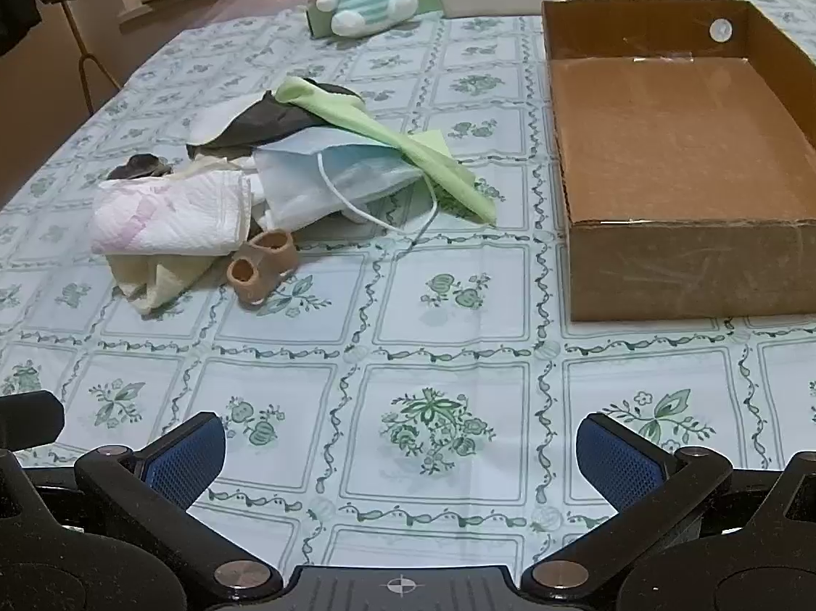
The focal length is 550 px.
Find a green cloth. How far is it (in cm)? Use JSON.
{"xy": [395, 135], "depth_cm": 34.5}
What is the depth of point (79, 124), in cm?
150.2
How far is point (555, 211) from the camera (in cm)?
33.5
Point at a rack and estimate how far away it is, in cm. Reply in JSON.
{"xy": [80, 47], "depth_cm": 137.7}
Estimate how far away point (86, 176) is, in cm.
52.5
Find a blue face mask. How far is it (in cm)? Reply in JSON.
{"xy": [344, 175], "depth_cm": 32.6}
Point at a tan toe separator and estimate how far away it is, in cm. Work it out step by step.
Pixel: (261, 262)
Opposite edges: (242, 245), (280, 283)
Size in pixels = sqrt((280 - 242)**2 + (283 - 245)**2) = 54 px
True size ~ 3.3 cm
Depth = focal length * true size / size in pixels = 550 * 3.3 / 54 = 33.6 cm
